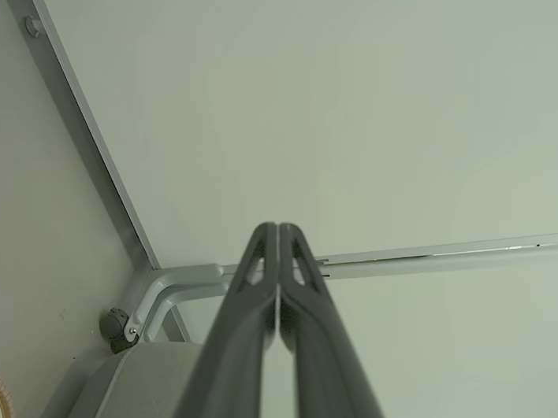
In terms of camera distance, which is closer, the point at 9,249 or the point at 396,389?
the point at 9,249

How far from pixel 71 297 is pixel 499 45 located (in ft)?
2.953

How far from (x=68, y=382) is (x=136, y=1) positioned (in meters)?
0.701

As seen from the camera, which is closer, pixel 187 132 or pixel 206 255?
pixel 187 132

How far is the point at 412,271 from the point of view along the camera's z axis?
0.947m

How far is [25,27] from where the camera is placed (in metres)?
0.704

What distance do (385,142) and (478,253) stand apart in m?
0.376

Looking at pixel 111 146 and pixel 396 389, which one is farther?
pixel 396 389

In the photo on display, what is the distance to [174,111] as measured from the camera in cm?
74.4

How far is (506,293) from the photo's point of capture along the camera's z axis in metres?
0.976

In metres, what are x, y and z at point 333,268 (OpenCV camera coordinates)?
(0.135, 0.145, 0.946)

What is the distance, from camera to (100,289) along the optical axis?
2.761 ft

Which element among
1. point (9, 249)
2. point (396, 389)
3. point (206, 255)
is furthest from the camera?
point (396, 389)

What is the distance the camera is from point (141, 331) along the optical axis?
0.896m

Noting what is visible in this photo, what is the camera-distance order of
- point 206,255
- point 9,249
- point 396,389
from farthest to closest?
point 396,389 > point 206,255 > point 9,249

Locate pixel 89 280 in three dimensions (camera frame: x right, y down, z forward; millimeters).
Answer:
(-403, 154, 807)

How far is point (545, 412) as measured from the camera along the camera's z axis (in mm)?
1252

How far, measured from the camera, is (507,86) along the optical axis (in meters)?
0.685

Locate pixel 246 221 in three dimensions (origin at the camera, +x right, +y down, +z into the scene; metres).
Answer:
(-0.073, 0.029, 0.879)

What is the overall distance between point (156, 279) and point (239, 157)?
1.296 feet

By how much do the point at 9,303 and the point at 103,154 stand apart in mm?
342

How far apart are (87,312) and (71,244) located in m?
0.146

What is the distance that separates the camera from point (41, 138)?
28.12 inches
